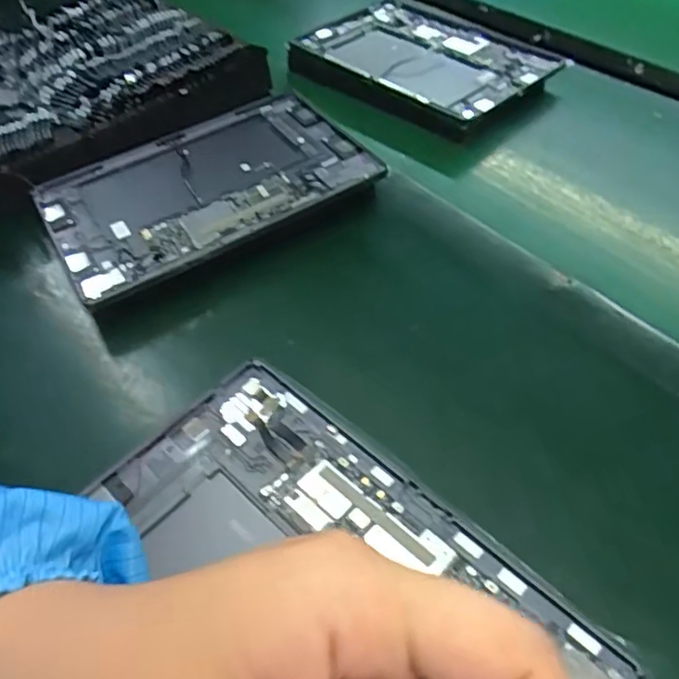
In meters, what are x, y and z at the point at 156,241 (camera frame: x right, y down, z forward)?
(-0.136, -0.073, 0.449)

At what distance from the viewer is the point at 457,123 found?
0.554m

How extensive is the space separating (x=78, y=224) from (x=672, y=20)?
1.035 m

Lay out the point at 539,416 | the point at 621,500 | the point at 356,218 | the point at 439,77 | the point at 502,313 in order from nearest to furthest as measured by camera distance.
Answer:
the point at 621,500 → the point at 539,416 → the point at 502,313 → the point at 356,218 → the point at 439,77

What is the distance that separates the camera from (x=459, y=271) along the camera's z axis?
45.9 cm

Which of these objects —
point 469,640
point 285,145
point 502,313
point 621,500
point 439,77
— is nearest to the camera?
point 469,640

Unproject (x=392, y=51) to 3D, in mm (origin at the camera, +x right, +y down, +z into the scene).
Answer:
(60, -323, 678)

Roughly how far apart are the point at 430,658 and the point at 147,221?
42.0 cm

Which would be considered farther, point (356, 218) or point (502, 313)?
point (356, 218)

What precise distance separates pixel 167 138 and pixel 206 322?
182 mm

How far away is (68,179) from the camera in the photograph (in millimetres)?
508

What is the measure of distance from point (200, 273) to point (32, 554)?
0.296 meters

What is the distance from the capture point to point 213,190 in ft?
1.597

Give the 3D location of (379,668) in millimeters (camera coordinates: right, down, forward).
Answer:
(8, 66, 122)

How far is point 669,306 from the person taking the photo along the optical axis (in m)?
0.515

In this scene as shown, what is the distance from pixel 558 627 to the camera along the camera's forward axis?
270 millimetres

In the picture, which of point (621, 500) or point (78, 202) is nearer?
point (621, 500)

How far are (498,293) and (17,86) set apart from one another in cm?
52.2

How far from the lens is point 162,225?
46.1 centimetres

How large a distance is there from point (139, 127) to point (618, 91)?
1.558ft

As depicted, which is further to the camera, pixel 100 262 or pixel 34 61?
pixel 34 61

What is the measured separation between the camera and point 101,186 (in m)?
0.508

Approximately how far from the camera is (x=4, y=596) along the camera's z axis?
0.508 feet
